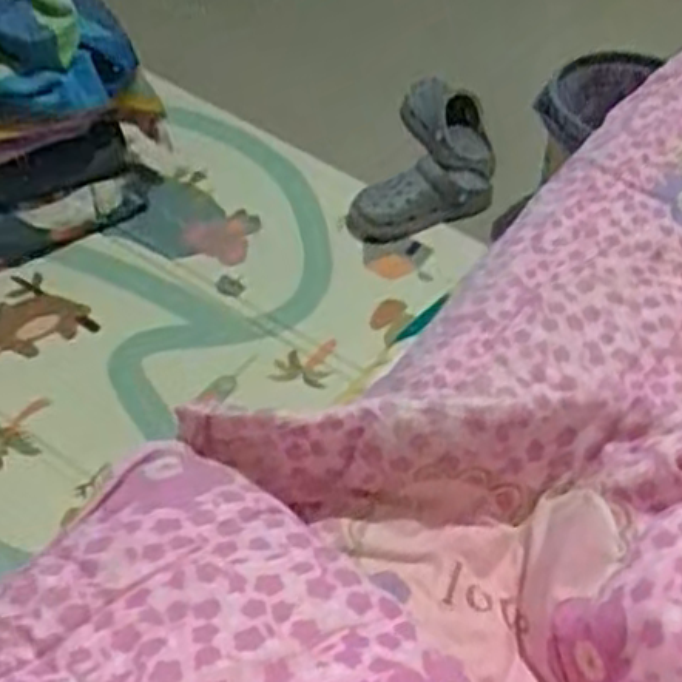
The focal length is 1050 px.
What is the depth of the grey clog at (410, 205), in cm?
168.4
